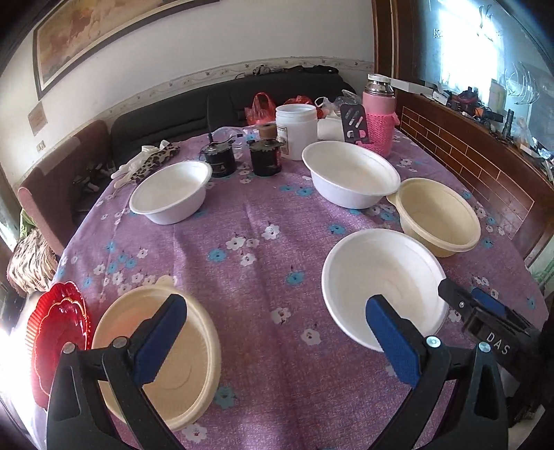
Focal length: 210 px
How much distance separates the camera from point [375, 259]? 21.9 centimeters.
point [287, 63] vs point [351, 153], which is further away Point [287, 63], by depth.
If you measured from the camera, would point [137, 276] or point [287, 322] be closer? Looks like point [287, 322].
